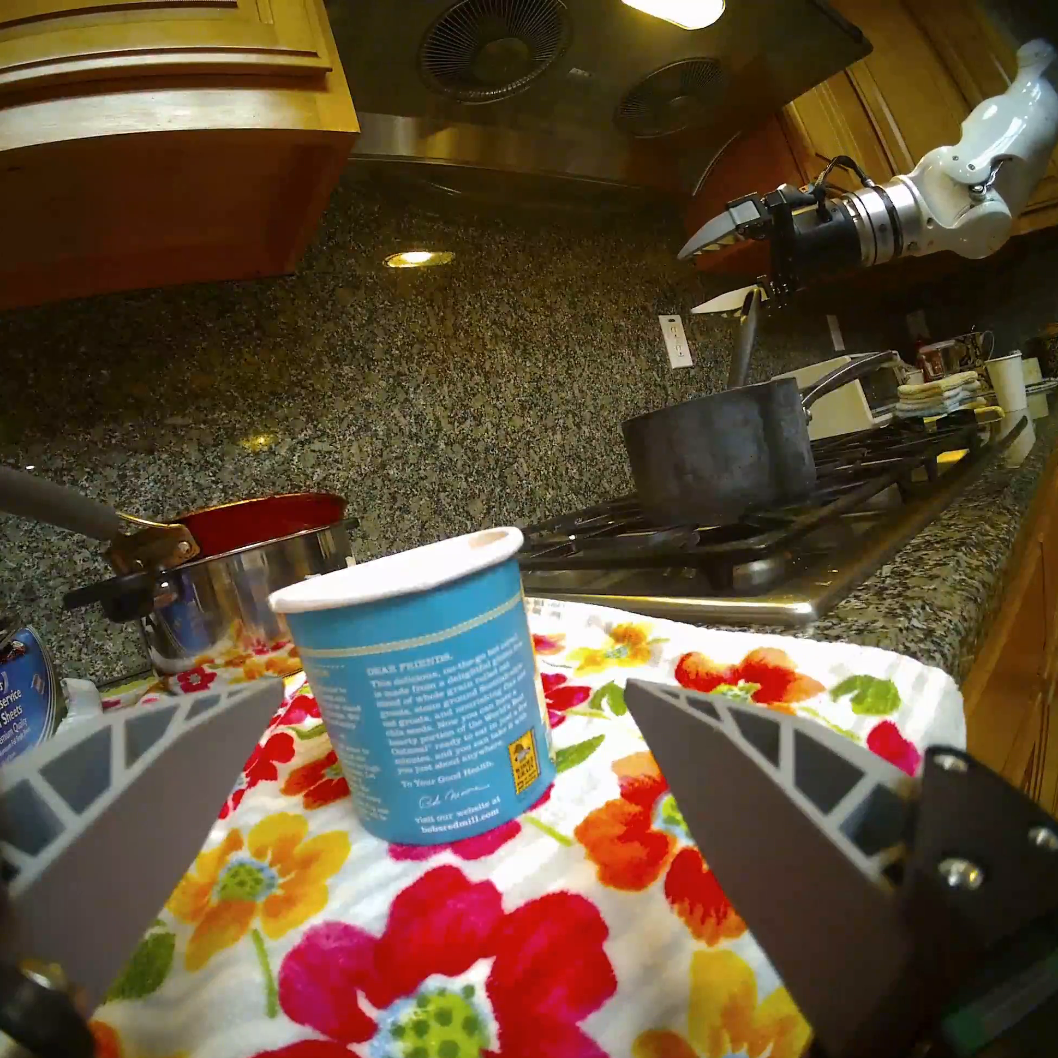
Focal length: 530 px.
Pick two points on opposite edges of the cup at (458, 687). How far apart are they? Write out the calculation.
Actual span ≈ 6.7 cm
Edge pixels: (325, 725), (536, 666)
Span in the image = √((536 − 325)² + (725 − 666)²) = 219 px
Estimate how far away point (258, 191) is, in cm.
49.9
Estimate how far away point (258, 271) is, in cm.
66.3
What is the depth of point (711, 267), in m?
1.109
